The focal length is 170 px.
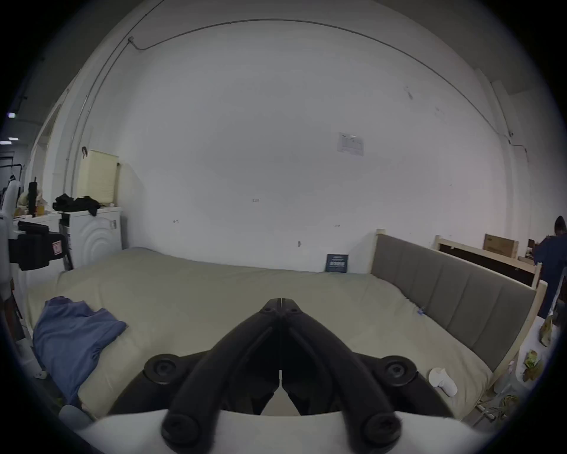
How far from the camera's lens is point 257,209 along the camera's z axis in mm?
1174

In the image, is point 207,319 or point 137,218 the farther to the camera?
point 137,218

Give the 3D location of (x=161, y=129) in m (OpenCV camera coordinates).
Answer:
(-1.077, -0.872, 1.062)

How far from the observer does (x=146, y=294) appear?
55.5 centimetres

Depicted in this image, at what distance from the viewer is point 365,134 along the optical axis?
1127mm

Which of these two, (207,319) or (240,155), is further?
(240,155)

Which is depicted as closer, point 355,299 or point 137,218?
point 355,299

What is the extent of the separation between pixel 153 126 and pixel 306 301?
186.1cm

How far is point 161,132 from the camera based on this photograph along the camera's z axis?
3.500ft

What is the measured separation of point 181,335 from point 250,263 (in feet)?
2.67

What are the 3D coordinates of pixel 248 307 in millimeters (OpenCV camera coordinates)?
(-148, 343, 656)

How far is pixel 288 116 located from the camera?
109.6cm

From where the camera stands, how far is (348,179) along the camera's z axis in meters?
1.17

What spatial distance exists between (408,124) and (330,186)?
109.2cm

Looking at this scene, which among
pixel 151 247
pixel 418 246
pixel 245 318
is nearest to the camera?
pixel 245 318

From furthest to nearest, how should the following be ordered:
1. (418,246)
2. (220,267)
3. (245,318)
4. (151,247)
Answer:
1. (151,247)
2. (220,267)
3. (418,246)
4. (245,318)

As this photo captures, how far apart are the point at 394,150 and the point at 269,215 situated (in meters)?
1.21

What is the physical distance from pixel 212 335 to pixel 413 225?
1659 millimetres

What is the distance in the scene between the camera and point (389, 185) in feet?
3.88

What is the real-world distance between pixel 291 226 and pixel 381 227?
743mm

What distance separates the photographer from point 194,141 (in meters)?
1.10

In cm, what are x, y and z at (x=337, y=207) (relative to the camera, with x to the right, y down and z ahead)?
(39.5, -14.4, 119.1)

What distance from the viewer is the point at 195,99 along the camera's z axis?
1.04m
